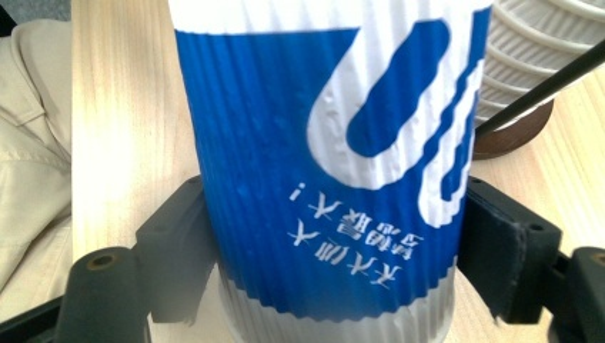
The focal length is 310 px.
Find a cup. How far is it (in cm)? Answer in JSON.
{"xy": [333, 83], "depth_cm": 4.6}
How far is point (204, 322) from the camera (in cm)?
17.0
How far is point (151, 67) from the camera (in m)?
0.209
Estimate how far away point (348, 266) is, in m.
0.060
